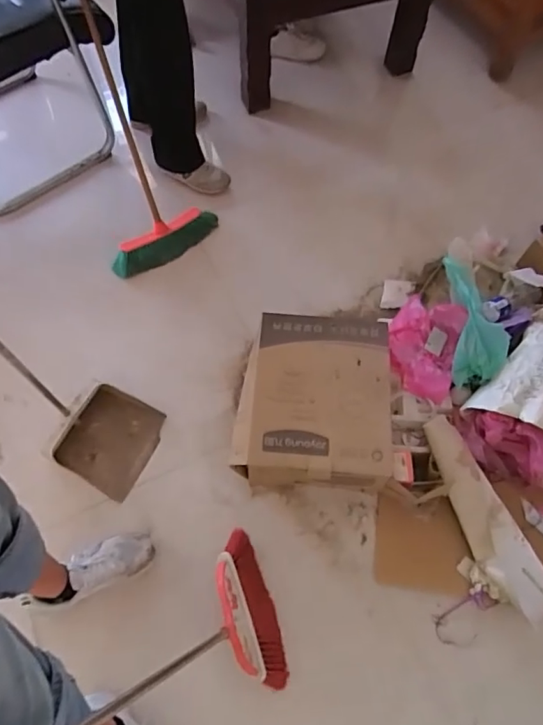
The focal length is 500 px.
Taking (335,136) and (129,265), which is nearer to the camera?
(129,265)

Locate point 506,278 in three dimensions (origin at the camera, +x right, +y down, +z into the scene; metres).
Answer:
(0.679, -0.243, 1.459)

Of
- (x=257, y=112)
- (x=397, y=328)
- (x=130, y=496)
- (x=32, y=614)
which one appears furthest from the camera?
(x=257, y=112)

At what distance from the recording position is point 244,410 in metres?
1.281

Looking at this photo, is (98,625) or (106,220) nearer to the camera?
(98,625)

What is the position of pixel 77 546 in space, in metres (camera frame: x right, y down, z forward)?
(-0.465, 0.441, 1.210)

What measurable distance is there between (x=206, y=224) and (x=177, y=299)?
269 millimetres

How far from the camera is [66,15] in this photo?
4.723 feet

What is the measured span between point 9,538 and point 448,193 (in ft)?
6.428

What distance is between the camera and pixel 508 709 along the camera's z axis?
115.2cm

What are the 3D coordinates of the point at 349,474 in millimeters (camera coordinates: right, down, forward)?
(185, 264, 1195)

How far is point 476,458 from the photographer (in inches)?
52.86

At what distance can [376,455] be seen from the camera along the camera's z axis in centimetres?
120.2

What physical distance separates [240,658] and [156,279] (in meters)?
1.085

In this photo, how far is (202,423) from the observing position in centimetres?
137.5

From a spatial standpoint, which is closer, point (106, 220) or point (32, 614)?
point (32, 614)

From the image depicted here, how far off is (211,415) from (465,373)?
2.297 feet

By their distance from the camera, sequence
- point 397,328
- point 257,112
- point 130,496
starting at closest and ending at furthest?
point 130,496, point 397,328, point 257,112

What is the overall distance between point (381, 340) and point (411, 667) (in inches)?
31.40

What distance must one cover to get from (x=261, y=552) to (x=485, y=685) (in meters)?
0.600

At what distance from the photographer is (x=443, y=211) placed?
2087mm

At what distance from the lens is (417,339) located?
1.421 meters

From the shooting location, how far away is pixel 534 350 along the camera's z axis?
4.160 feet
